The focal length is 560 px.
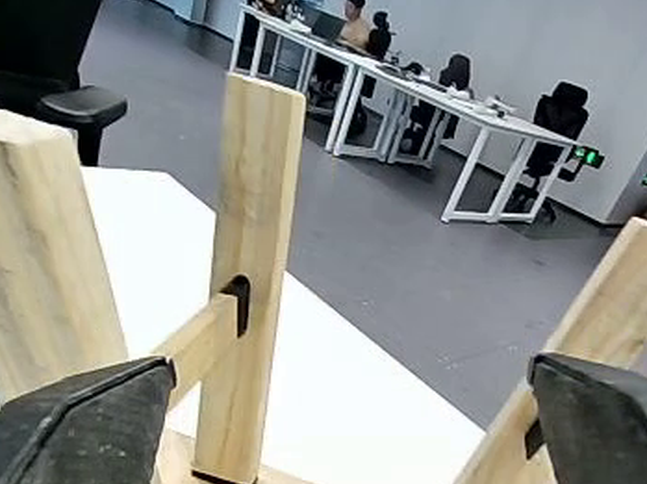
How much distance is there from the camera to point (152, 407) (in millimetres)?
94

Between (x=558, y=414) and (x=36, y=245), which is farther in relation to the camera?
(x=36, y=245)

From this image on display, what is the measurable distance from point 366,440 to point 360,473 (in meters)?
0.04

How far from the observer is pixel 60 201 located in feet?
0.39

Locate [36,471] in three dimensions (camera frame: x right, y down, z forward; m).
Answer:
(-0.031, 0.025, 0.059)

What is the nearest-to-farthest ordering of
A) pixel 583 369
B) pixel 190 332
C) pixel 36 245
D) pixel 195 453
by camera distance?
pixel 583 369 < pixel 36 245 < pixel 190 332 < pixel 195 453

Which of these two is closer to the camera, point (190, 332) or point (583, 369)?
point (583, 369)

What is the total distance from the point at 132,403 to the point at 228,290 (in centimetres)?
13.7

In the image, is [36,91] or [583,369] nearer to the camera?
[583,369]

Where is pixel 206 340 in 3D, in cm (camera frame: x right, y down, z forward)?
(-3.2, 2.7, 15.6)

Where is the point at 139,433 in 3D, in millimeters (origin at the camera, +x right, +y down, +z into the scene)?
(-29, 30, 87)

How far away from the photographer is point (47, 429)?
2.51 inches

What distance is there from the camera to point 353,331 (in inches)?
22.63

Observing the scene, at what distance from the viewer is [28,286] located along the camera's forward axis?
12.4 cm

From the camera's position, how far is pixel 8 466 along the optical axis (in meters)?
0.06

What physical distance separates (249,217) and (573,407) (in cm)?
15.4

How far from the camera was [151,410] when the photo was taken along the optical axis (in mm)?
93

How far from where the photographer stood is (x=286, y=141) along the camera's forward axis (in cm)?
20.3

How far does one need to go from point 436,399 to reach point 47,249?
1.429 feet

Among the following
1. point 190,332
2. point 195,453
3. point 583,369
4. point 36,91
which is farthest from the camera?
point 36,91

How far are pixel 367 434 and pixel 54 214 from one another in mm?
358

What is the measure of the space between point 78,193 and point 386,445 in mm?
355

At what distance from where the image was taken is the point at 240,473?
0.922 feet
